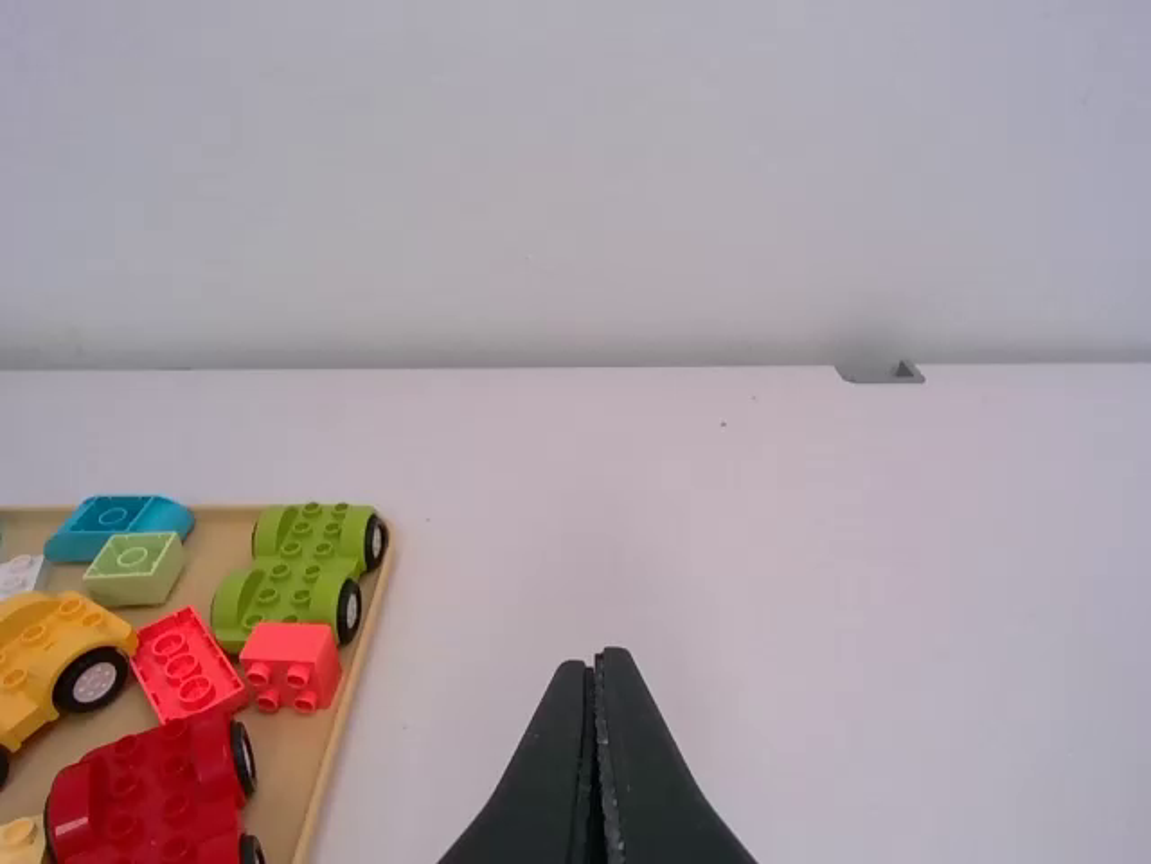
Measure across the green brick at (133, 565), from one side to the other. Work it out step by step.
Physical span ≈ 3.5 cm
Endpoints: (133, 535), (133, 603)
Apparent span = 603 - 535 = 68 px
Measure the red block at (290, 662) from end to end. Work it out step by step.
Physical span ≈ 3.3 cm
Endpoints: (290, 623), (290, 704)
Apparent span = 704 - 623 = 81 px
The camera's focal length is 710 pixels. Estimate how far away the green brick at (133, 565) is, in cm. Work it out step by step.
Depth = focal length × physical span / apparent span = 710 × 3.5 / 68 = 36.5 cm
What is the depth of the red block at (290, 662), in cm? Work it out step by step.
Depth = focal length × physical span / apparent span = 710 × 3.3 / 81 = 28.9 cm
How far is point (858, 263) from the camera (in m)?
0.561
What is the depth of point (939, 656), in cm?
32.8
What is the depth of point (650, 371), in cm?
55.8
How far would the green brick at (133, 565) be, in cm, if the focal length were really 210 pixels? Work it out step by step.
Depth = focal length × physical span / apparent span = 210 × 3.5 / 68 = 10.8 cm
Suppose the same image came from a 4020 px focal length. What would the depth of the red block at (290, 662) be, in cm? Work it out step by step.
Depth = focal length × physical span / apparent span = 4020 × 3.3 / 81 = 163.8 cm
